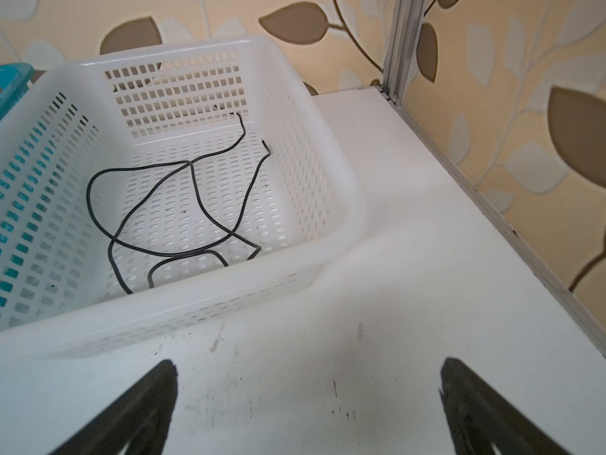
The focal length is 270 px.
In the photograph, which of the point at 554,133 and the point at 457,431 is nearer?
the point at 457,431

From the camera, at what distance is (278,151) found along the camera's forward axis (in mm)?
320

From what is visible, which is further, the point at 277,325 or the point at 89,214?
the point at 89,214

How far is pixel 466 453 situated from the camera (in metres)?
0.074

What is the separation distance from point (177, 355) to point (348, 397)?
0.440 ft

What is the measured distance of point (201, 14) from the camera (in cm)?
38.6

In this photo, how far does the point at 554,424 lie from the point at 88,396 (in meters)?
0.321

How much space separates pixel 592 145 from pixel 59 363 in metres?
0.484

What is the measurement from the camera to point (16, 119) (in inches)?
9.45

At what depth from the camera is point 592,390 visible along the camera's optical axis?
0.180 metres

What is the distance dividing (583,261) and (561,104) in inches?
5.77

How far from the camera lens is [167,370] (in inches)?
3.77

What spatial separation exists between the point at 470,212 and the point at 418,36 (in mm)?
322

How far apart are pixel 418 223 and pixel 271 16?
1.205 ft

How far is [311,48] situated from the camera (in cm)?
44.5

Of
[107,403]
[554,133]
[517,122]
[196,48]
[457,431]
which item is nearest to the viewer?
[457,431]

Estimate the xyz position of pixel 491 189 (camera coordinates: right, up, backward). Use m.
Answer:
(0.254, 0.048, -0.350)

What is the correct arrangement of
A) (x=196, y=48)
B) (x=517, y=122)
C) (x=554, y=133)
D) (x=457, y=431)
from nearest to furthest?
(x=457, y=431)
(x=554, y=133)
(x=517, y=122)
(x=196, y=48)

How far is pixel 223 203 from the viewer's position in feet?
0.987

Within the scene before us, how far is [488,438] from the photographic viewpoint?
64mm

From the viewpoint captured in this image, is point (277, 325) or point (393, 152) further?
point (393, 152)

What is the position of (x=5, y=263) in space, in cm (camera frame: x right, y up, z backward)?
(-20.4, -2.3, -18.9)

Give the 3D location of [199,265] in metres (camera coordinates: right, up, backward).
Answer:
(-0.097, -0.033, -0.254)
